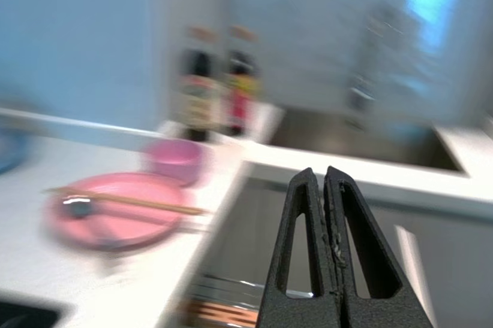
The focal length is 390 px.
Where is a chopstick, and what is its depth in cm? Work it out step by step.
Pixel: (176, 208)
Opposite edges: (52, 188), (206, 213)
Size in pixels = √((206 - 52)² + (213 - 188)²) = 156 px
True size ≈ 27.2 cm
Depth = focal length × true size / size in pixels = 390 × 27.2 / 156 = 68.0 cm
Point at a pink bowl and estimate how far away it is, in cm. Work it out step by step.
Pixel: (174, 154)
Opposite edges: (144, 154), (201, 166)
Size in pixels = √((201 - 144)² + (166 - 154)²) = 58 px
True size ≈ 10.8 cm
Depth = focal length × true size / size in pixels = 390 × 10.8 / 58 = 72.6 cm
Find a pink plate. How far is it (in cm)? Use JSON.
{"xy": [139, 224], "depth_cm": 59.6}
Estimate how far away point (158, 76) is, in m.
0.74
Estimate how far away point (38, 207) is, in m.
0.62
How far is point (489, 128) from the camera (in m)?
1.18
